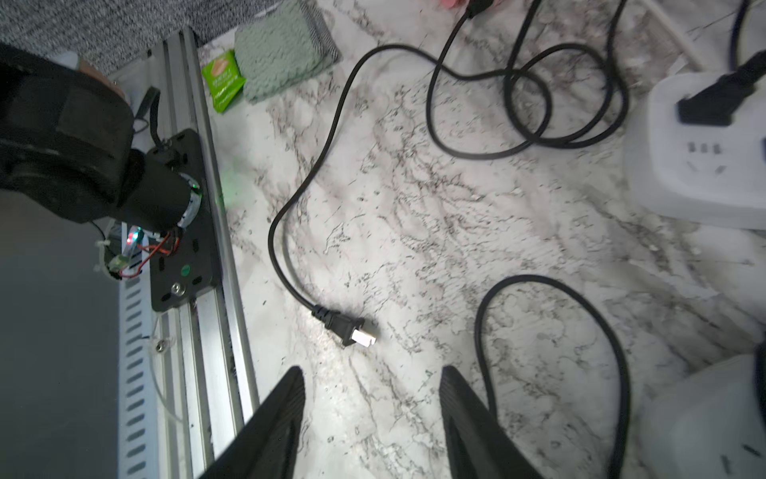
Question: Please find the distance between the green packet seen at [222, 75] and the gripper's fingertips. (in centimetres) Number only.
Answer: 39.9

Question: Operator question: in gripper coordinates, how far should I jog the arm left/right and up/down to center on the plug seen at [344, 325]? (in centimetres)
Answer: left by 2.3; down by 6.0

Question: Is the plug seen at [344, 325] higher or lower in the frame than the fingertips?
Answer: higher

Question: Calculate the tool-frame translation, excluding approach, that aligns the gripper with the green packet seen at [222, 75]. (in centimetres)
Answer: left by 19.9; up by 10.3

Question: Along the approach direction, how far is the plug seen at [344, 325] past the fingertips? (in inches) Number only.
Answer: 3.5

